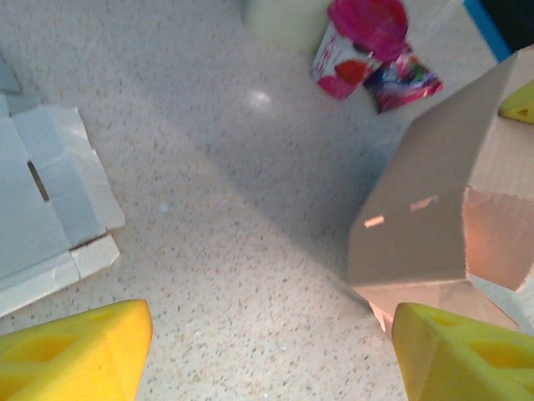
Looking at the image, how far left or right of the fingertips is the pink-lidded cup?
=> 97 millimetres right
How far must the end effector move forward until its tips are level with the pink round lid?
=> approximately 338 millimetres
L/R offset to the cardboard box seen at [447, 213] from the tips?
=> 97 millimetres right
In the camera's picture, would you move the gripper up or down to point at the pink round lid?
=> up
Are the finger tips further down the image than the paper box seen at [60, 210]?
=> yes
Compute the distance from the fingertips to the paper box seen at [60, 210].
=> approximately 248 millimetres
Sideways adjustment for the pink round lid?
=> 112 millimetres right
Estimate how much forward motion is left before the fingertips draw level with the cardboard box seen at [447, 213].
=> approximately 90 millimetres
